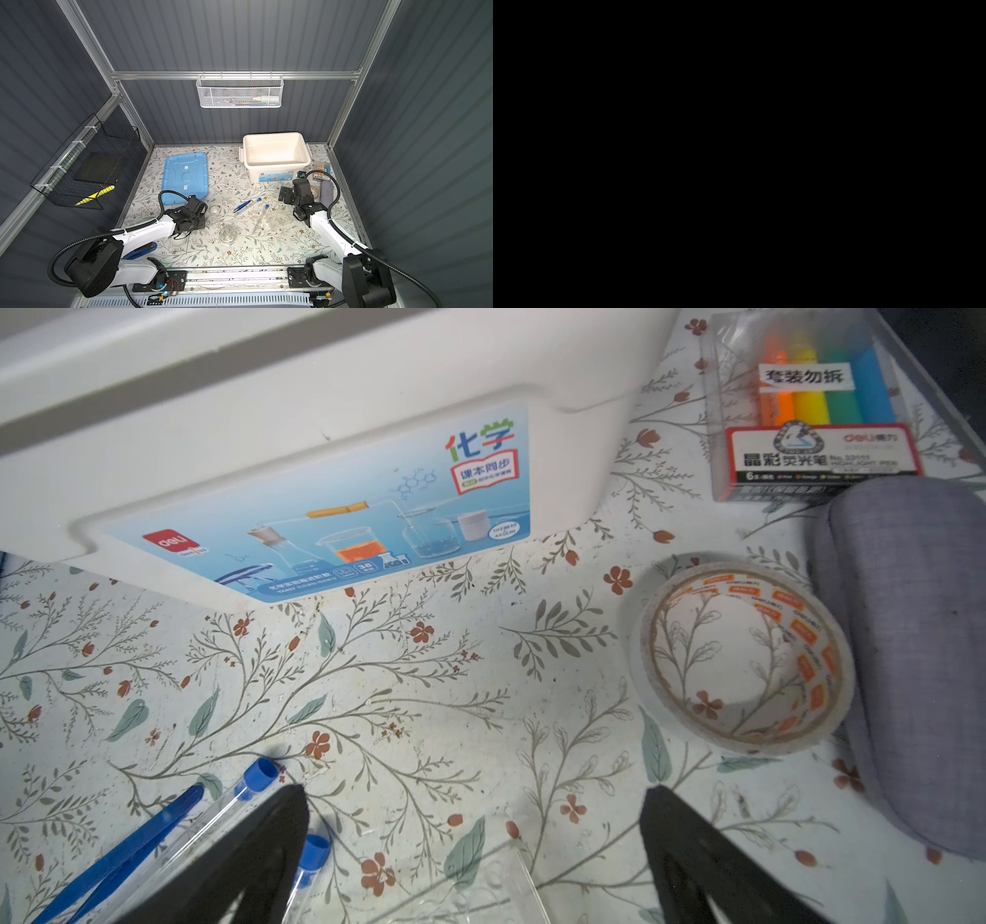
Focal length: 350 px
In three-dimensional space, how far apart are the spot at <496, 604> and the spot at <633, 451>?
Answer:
14.0 centimeters
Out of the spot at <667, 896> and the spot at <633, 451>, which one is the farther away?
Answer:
the spot at <633, 451>
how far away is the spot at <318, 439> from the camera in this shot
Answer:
11.9 centimeters
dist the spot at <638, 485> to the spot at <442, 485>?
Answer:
14.9 centimeters
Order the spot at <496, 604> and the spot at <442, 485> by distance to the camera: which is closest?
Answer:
the spot at <442, 485>
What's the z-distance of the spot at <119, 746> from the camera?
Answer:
23.8 centimeters
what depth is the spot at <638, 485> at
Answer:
23.2 centimeters
